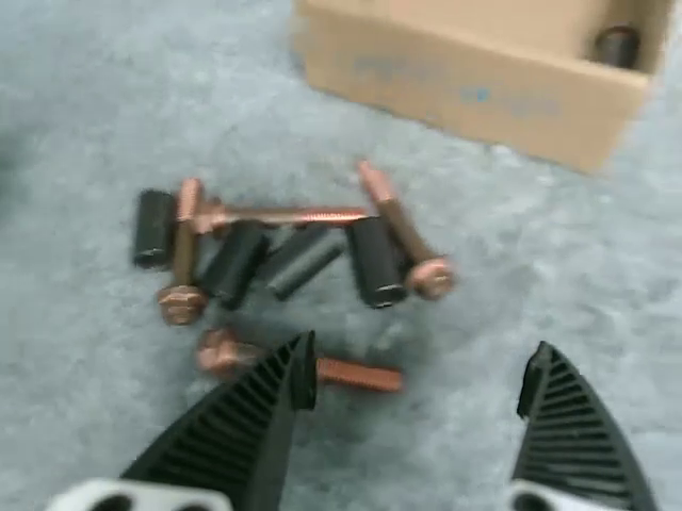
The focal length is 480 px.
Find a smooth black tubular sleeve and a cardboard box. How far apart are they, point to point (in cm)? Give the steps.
Smooth black tubular sleeve: at (373, 252), depth ≈ 19.1 cm
Cardboard box: at (493, 71), depth ≈ 19.5 cm
Difference across the image ≈ 8.8 cm
Depth difference = 19.5 − 19.1 = 0.4 cm
Distance = √(difference across the image² + depth difference²) = √(8.8² + 0.4²) = 8.8 cm
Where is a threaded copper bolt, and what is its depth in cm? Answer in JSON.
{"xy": [221, 353], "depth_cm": 17.6}
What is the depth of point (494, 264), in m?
0.20
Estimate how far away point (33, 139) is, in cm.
25.2
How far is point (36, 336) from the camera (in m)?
0.20
